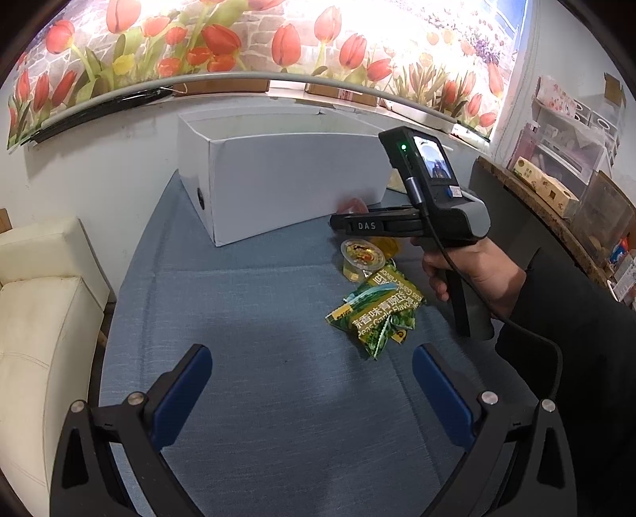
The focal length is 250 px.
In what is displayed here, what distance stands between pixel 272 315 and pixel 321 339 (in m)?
0.048

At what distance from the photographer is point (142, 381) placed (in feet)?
0.459

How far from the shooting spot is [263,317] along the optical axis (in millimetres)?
206

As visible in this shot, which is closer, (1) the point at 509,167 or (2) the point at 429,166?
(2) the point at 429,166

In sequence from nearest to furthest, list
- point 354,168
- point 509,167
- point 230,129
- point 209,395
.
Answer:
point 209,395, point 354,168, point 230,129, point 509,167

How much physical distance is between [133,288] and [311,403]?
0.198m

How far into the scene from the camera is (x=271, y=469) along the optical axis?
121 mm

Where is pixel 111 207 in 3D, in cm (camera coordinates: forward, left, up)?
(46.9, 54.3, 18.1)

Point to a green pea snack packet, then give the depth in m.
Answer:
(378, 310), 0.197 m

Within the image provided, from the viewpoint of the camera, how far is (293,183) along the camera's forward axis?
25.9 centimetres

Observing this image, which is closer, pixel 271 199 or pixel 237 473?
pixel 237 473

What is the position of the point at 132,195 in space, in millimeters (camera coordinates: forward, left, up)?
(472, 463, 202)

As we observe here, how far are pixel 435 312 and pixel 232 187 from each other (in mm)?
249

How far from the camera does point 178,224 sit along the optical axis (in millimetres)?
272

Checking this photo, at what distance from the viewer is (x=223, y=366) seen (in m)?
0.168

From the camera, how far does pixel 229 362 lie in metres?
0.171

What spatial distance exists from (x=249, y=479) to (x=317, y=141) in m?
0.303

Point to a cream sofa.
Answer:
(40, 318)

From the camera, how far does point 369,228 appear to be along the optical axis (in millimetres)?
223
